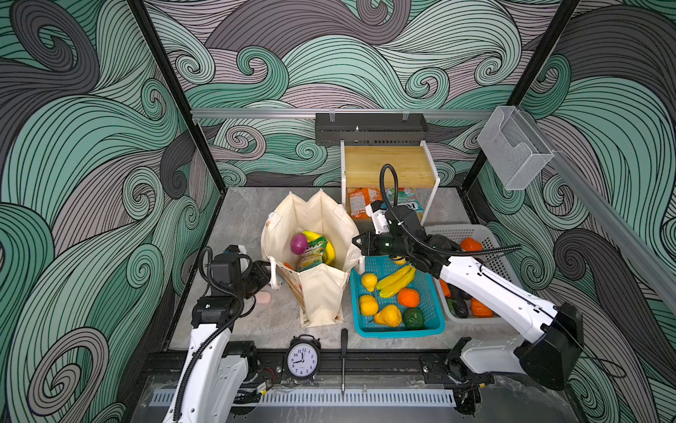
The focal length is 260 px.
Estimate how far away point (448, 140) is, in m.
1.08
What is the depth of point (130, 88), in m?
0.71
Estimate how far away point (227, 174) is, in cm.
121.8
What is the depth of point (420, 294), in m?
0.85
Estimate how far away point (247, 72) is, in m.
0.87
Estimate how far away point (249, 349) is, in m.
0.66
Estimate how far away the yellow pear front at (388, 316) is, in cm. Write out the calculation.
Edges: (374, 316), (402, 316)
Actual size ≈ 8.6 cm
Size in pixels = 402 − 374 = 28 px
Distance = focal length × actual size ÷ size in pixels = 260 × 8.6 ÷ 28 = 79.9 cm
